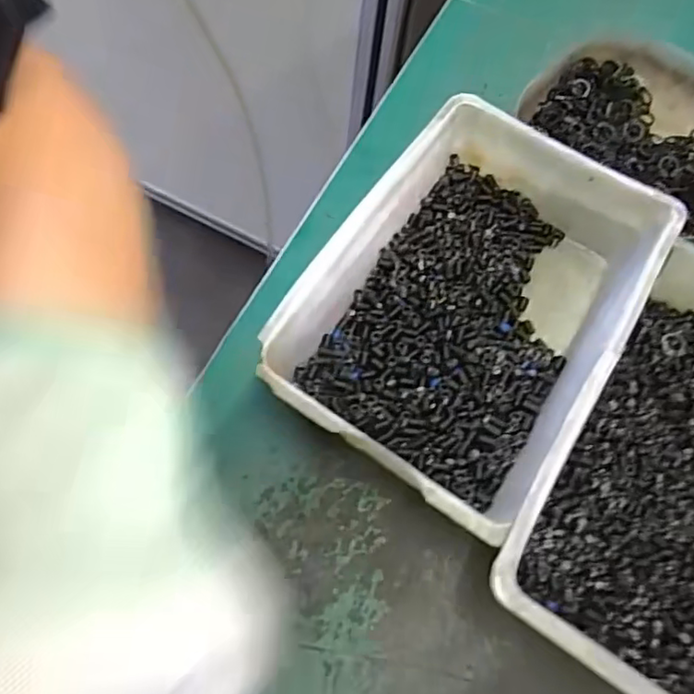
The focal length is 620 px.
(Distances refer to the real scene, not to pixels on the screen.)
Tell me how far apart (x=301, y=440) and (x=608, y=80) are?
311 millimetres

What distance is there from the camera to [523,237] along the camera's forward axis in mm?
360

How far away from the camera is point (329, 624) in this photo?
0.279 metres

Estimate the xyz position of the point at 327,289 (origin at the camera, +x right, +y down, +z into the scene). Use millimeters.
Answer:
(-9, -28, 303)

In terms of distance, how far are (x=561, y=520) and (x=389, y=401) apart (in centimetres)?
9.8

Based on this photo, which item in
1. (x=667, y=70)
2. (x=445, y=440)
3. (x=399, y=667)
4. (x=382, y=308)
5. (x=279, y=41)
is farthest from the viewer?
(x=279, y=41)

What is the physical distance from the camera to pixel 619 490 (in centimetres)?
28.6

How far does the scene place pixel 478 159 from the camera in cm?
36.3

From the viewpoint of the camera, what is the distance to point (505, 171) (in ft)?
1.174

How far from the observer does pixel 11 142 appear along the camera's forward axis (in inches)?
9.35

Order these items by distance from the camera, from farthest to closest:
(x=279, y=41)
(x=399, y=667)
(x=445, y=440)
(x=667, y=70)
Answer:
(x=279, y=41) > (x=667, y=70) > (x=445, y=440) > (x=399, y=667)

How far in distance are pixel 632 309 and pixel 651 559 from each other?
116 mm

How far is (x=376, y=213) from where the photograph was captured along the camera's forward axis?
31.6cm

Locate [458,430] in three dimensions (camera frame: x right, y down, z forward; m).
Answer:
(0.055, 0.041, 0.304)

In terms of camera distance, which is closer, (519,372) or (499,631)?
(499,631)

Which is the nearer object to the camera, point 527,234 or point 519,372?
point 519,372

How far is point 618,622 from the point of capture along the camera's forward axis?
0.878ft

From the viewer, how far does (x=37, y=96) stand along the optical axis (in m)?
0.248

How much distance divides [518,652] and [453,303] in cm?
17.2

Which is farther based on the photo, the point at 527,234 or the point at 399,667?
the point at 527,234

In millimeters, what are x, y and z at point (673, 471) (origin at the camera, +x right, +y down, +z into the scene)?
(159, 60, 297)

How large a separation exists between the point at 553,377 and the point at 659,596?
0.368 ft
